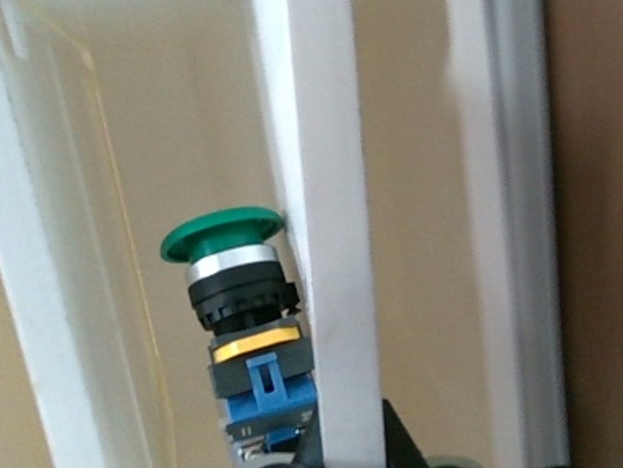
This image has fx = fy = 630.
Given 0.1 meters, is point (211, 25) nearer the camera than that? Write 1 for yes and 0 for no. 0
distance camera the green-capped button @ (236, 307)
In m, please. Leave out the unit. 0.156
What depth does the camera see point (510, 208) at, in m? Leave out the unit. 0.196
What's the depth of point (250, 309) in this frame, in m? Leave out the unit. 0.156
